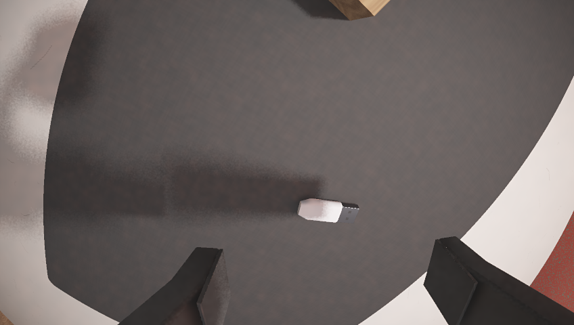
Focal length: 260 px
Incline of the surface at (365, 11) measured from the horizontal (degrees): 89
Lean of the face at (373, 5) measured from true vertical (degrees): 90
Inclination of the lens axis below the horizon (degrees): 64
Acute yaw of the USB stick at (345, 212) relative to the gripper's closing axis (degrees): 13
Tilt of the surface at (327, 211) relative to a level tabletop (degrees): 1
